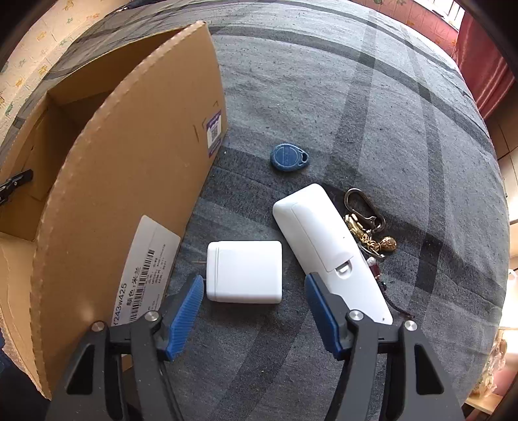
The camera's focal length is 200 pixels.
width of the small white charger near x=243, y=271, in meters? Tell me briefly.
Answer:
Around 0.050 m across.
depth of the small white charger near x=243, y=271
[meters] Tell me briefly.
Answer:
Depth: 0.127 m.
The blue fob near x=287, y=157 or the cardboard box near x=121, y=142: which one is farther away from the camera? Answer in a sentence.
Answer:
The blue fob is deeper.
